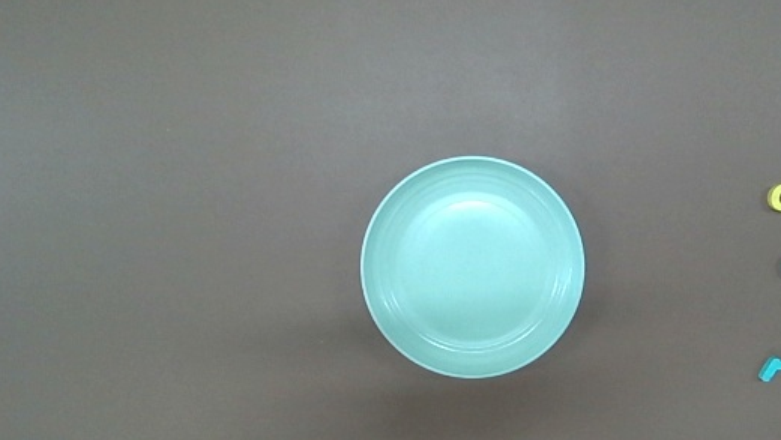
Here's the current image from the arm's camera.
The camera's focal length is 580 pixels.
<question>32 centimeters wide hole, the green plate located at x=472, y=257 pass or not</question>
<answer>Yes.</answer>
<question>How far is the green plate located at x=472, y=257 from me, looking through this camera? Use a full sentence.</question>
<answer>From the lens, the green plate located at x=472, y=257 is about 53 centimeters away.</answer>
